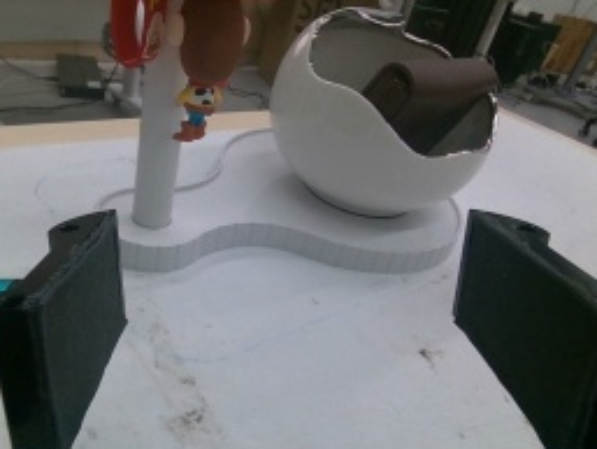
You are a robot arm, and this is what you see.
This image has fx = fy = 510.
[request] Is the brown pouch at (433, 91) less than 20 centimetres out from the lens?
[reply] No.
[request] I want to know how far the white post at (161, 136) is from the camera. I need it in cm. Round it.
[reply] 23 centimetres.
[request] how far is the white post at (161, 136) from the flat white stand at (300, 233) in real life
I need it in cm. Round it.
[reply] 10 centimetres.
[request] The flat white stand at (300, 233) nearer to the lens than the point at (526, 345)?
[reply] No.
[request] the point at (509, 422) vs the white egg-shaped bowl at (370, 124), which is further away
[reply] The white egg-shaped bowl at (370, 124).
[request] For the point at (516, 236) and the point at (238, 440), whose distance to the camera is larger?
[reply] The point at (238, 440).
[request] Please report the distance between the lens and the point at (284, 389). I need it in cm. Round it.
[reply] 20 centimetres.
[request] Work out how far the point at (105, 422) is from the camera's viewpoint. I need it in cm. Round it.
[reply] 17 centimetres.
